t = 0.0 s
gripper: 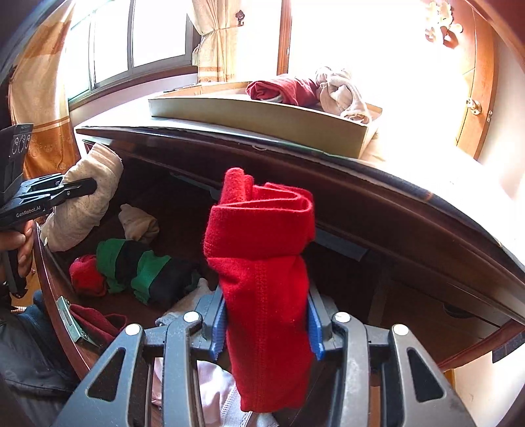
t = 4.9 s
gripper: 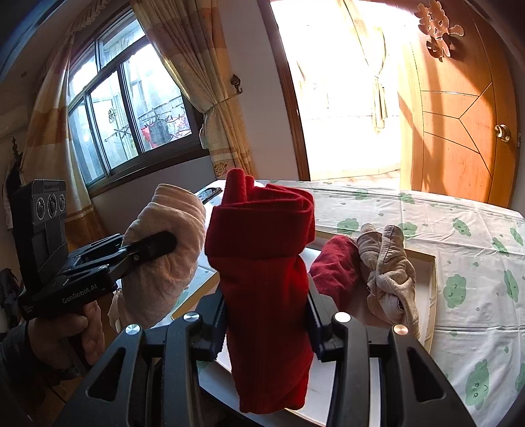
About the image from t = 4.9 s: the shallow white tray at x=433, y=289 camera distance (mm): 189
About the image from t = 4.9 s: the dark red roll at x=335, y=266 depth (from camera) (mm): 239
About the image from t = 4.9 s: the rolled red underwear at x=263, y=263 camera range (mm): 104
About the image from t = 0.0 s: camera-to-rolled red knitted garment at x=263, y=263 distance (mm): 90
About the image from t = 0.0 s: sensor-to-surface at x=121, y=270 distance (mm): 223
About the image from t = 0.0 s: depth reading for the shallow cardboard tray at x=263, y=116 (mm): 172
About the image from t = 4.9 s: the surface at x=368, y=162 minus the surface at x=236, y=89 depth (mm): 1526
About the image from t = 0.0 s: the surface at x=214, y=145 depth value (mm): 185
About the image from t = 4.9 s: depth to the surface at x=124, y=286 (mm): 152
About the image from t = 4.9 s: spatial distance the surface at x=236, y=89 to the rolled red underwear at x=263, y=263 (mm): 1166
